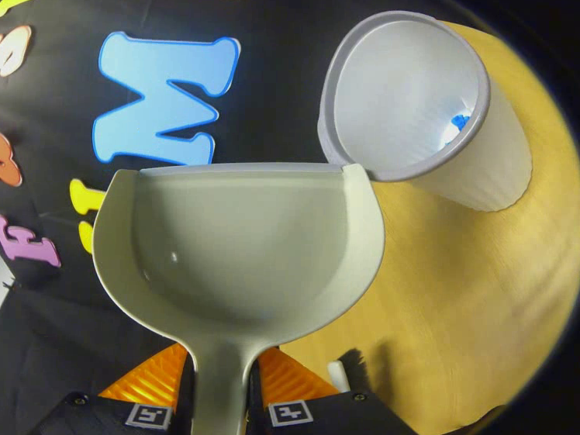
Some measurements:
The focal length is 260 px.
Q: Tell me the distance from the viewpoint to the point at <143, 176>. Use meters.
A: around 0.185 m
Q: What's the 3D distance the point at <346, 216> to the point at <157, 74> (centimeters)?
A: around 41.8 cm
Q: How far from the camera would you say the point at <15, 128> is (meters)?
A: around 0.266 m
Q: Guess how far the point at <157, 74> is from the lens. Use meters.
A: around 0.347 m
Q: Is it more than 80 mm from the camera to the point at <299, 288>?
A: yes
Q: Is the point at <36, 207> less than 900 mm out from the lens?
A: yes
